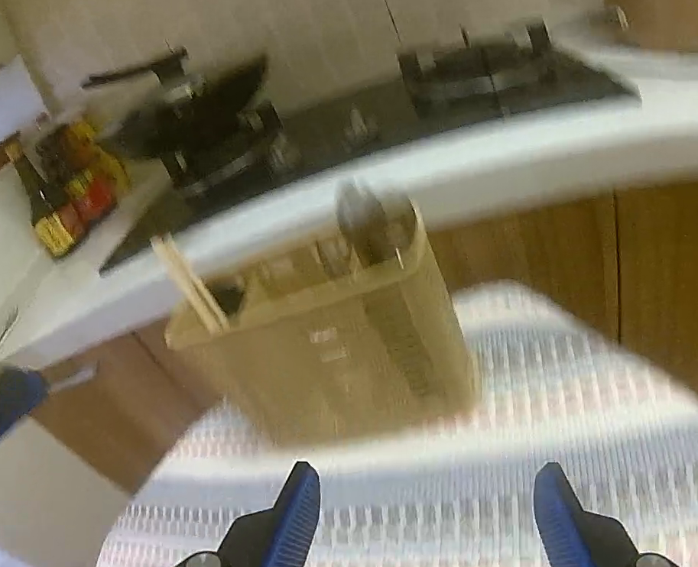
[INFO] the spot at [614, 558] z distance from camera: 6.3 centimetres.
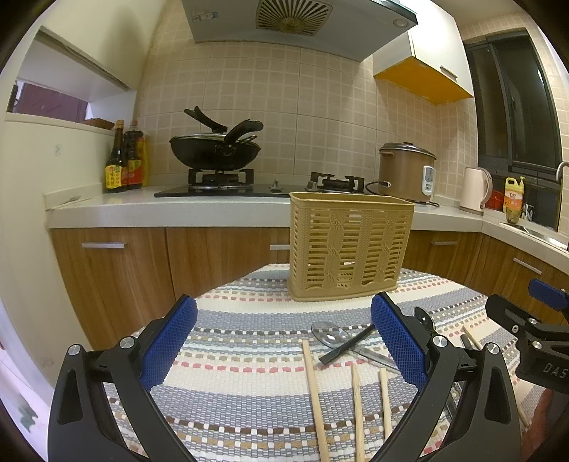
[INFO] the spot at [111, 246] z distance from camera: 39.3 centimetres.
